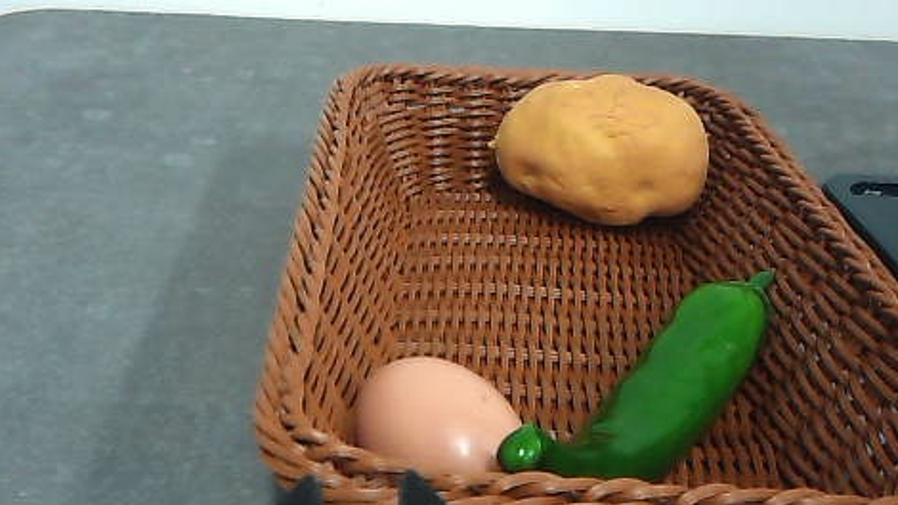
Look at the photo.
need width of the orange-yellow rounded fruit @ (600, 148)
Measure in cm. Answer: Around 9.1 cm, I'd say.
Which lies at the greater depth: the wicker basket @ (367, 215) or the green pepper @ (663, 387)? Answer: The wicker basket, it's more distant.
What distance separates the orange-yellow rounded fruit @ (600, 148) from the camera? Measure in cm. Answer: Roughly 37.0 cm.
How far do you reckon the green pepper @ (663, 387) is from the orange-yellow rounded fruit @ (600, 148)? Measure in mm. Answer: I get 134 mm.
